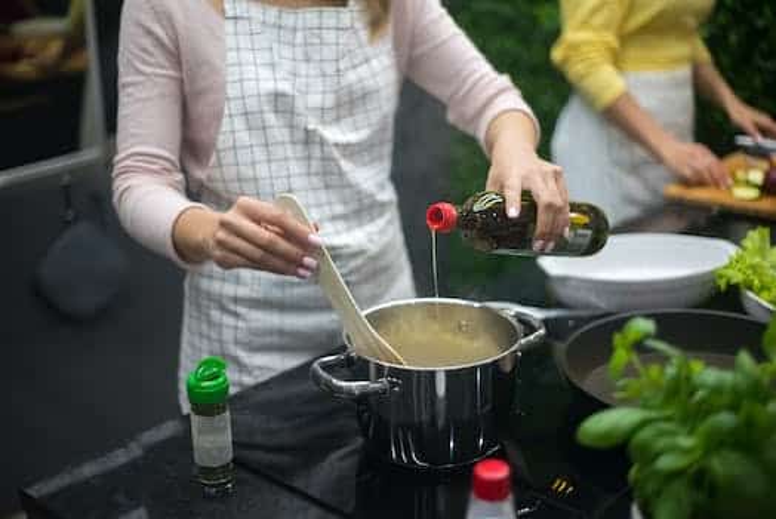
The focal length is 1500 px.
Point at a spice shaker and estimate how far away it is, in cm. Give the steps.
Position in the image: (211, 426)
Endpoints: (206, 358), (216, 496)
Size in pixels = sqrt((216 - 206)**2 + (496 - 358)**2) = 138 px
Actual size ~ 15.4 cm
Depth = focal length * actual size / size in pixels = 1500 * 15.4 / 138 = 167.4 cm
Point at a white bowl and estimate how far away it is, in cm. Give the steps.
Position in the image: (640, 272)
Endpoints: (548, 283), (736, 249)
Size in pixels = sqrt((736 - 548)**2 + (283 - 249)**2) = 191 px
Actual size ~ 27.2 cm
Depth = focal length * actual size / size in pixels = 1500 * 27.2 / 191 = 213.6 cm
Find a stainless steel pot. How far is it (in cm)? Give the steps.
Position in the image: (433, 393)
Endpoints: (359, 420), (542, 337)
Size in pixels = sqrt((542 - 359)**2 + (420 - 337)**2) = 201 px
Actual size ~ 22.0 cm
Depth = focal length * actual size / size in pixels = 1500 * 22.0 / 201 = 164.2 cm
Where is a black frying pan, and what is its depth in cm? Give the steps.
Position in the image: (671, 329)
Endpoints: (559, 361), (763, 325)
Size in pixels = sqrt((763 - 559)**2 + (361 - 325)**2) = 207 px
Actual size ~ 26.0 cm
Depth = focal length * actual size / size in pixels = 1500 * 26.0 / 207 = 188.4 cm
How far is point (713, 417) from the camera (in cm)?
130.2
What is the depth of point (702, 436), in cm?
130.2
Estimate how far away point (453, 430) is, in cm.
163.9
